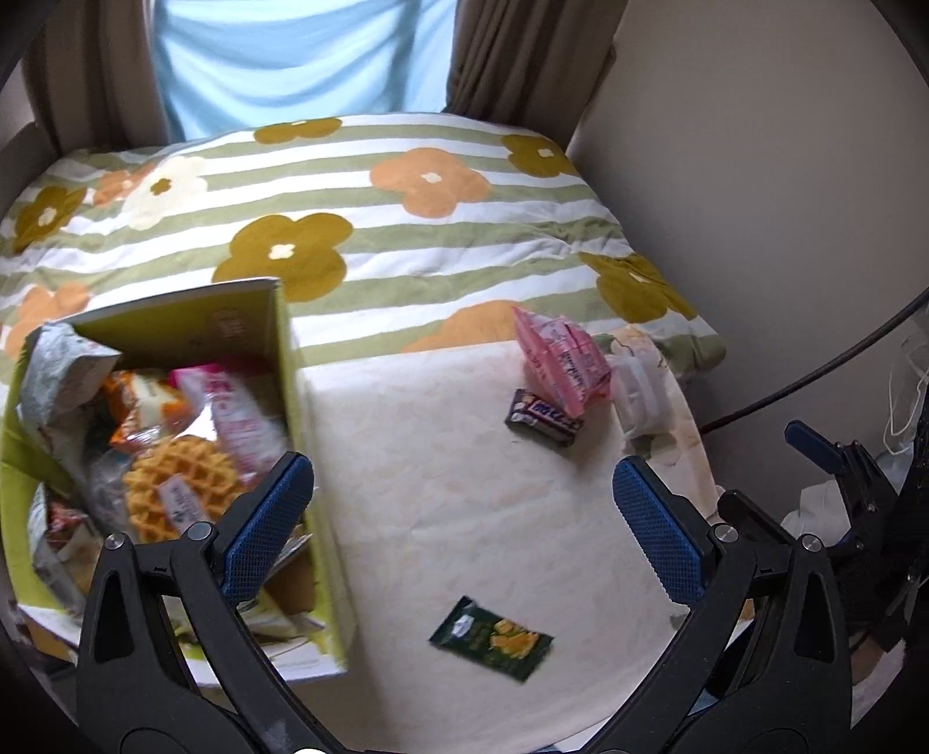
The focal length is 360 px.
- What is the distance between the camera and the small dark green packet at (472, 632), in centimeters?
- The depth is 22.7cm.
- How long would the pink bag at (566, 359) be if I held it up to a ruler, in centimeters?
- Roughly 9.8cm at its longest.
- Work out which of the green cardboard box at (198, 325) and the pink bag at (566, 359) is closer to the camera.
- It's the green cardboard box.
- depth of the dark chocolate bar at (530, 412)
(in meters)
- Maybe 0.328m.
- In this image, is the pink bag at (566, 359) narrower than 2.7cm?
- no
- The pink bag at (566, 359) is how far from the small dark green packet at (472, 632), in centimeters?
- Approximately 25.0cm.
